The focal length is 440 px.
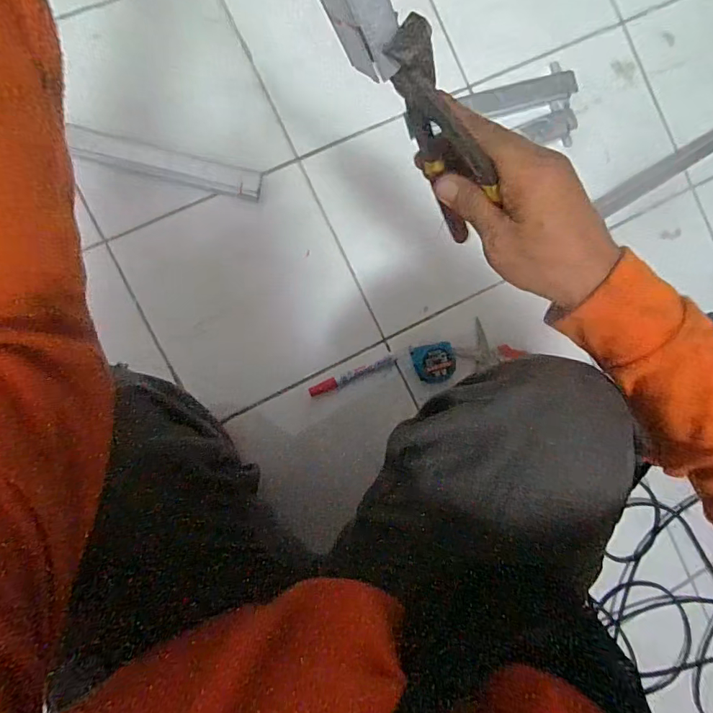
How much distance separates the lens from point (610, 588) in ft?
2.373

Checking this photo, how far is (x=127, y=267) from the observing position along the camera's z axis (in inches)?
24.19

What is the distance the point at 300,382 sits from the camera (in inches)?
26.06

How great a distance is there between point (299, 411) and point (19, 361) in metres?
0.473

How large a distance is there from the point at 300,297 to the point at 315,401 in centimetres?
15.9

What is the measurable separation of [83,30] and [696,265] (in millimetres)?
995

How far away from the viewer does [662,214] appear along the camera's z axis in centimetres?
74.9

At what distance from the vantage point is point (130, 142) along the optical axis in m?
0.590

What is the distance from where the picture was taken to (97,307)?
58.7 cm

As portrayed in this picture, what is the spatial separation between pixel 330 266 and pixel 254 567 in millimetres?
473

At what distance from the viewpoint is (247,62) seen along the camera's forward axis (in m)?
0.654

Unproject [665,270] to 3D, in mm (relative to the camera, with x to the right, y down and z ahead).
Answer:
(537, -150, 766)

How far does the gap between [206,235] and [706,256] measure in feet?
2.743

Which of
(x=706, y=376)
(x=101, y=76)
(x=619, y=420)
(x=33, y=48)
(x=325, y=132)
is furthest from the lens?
(x=325, y=132)

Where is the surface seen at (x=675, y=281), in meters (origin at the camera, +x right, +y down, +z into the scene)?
(0.559, -0.130, 0.770)

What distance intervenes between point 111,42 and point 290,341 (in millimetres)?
460

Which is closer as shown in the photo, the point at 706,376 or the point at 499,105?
the point at 706,376

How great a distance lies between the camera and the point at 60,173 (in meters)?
0.185

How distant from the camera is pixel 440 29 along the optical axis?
67.9 cm

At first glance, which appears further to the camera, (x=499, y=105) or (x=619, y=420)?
(x=499, y=105)

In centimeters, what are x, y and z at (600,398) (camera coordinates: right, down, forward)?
(18.2, 3.1, 32.8)

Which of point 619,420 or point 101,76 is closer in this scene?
point 619,420

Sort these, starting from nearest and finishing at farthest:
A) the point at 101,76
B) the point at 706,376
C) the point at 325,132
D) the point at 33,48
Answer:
1. the point at 33,48
2. the point at 706,376
3. the point at 101,76
4. the point at 325,132
